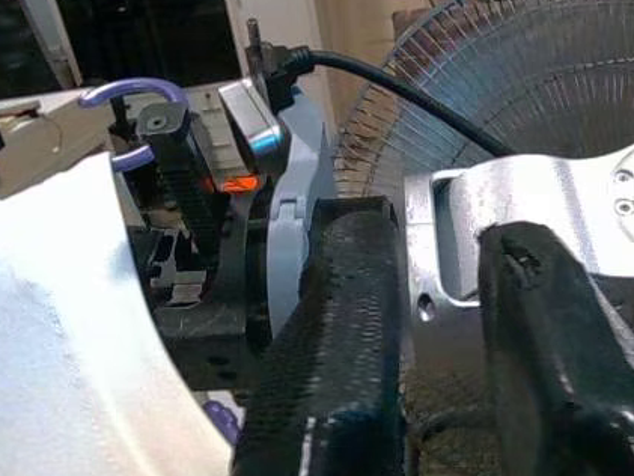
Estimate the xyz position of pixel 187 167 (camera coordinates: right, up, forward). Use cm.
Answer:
(-3.2, 1.7, 15.5)

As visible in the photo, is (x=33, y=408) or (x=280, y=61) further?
(x=280, y=61)

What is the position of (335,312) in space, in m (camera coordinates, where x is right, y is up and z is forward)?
(0.002, -0.008, 0.070)

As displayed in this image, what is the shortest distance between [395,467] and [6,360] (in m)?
0.102

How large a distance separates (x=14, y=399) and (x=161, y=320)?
0.106 ft

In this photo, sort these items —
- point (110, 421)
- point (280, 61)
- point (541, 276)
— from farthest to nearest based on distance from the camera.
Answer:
point (280, 61), point (110, 421), point (541, 276)

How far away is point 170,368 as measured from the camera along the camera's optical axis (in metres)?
0.137

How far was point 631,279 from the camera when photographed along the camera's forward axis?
0.140 meters

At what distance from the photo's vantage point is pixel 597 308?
0.071 metres

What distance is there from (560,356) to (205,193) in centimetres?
11.0

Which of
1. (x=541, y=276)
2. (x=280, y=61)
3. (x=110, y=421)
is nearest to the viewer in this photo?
(x=541, y=276)

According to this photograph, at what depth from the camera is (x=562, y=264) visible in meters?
0.079

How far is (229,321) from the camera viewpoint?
0.471 ft

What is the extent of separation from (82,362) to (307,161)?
0.069 m

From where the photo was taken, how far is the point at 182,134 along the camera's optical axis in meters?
0.154

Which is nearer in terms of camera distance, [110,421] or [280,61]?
[110,421]

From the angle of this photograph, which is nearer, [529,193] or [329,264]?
[329,264]

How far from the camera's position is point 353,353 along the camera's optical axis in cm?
6.6

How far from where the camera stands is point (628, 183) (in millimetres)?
154

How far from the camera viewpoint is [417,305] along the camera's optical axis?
145 mm

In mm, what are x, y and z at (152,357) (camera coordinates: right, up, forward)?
(-35, -25, 137)

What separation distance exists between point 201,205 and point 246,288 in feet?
0.085

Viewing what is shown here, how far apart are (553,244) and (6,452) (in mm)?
115
